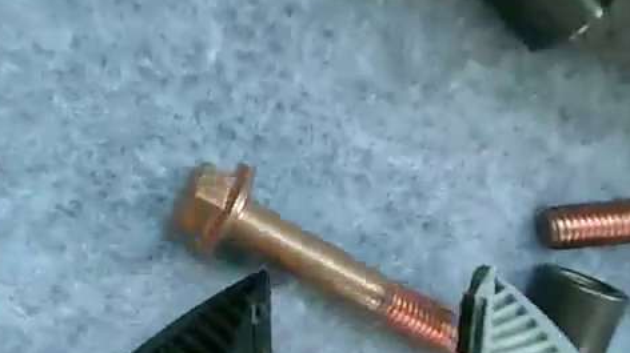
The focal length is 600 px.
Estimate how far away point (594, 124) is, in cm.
12.9
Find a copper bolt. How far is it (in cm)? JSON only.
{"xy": [302, 259], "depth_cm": 12.1}
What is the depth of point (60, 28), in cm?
11.2
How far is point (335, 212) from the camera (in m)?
0.126
